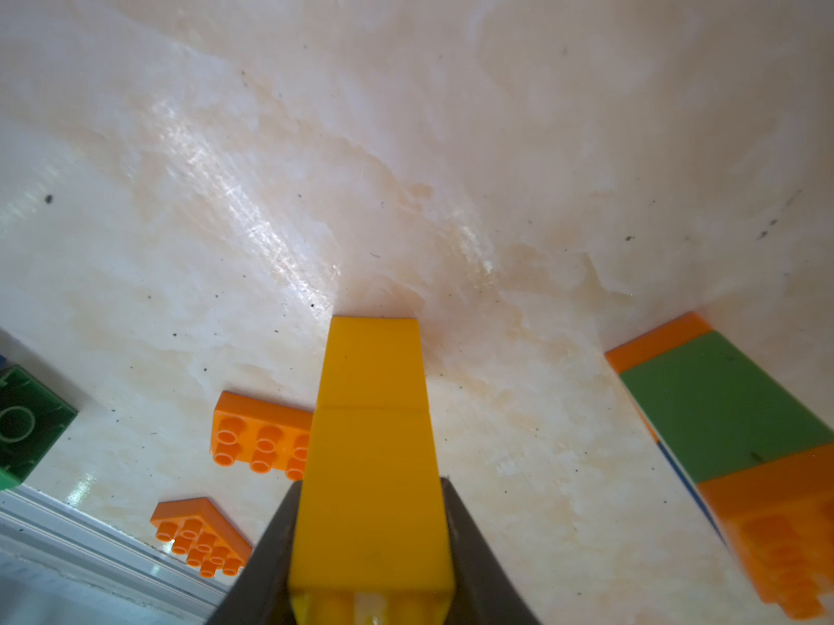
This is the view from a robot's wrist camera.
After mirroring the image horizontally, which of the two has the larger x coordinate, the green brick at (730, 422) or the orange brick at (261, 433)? the orange brick
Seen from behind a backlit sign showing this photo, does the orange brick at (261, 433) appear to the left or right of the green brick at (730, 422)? right
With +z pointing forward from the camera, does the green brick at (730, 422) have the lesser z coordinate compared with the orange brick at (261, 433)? yes
